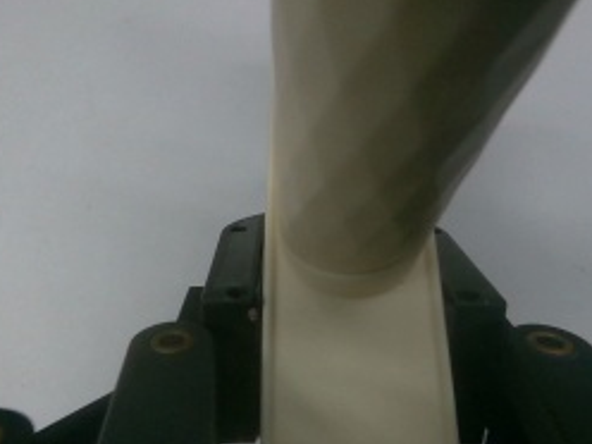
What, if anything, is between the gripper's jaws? A pale cream object with a flat, straight-sided part is between the jaws.
Give me the range from the camera to point (x=146, y=347). Answer in mm. Looks like 72 millimeters.
From this vantage point, how far off is the spot at pixel (x=364, y=402)? Answer in mm. About 72 millimeters from the camera.
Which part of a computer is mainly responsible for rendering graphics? The graphics processing unit (GPU)
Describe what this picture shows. A dark gripper is seen close up around a pale cream object with a flat section and a rounded, faceted part, against a plain light grey background.
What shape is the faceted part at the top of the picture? Rounded, widening towards the top
